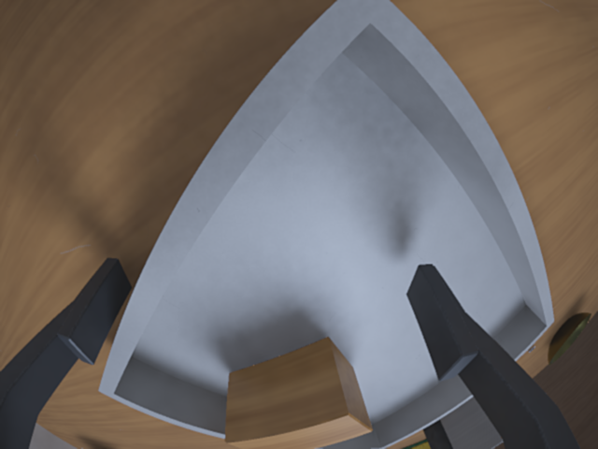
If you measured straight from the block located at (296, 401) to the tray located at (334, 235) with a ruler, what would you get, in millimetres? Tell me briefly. Roughly 70 mm.
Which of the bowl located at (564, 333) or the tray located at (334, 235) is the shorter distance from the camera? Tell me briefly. Going with the tray.
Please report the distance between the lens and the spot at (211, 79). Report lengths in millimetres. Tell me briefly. Estimated at 65 mm.
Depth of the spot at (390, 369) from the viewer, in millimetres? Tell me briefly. Looks like 135 mm.
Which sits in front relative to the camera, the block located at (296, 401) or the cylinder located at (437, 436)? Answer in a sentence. The block is nearer.
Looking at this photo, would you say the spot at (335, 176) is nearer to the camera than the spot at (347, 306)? Yes.
